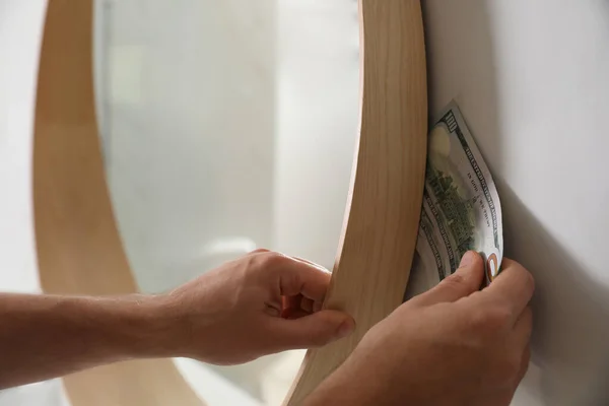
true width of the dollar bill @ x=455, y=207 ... 5.4cm
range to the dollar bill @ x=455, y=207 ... 54.6cm
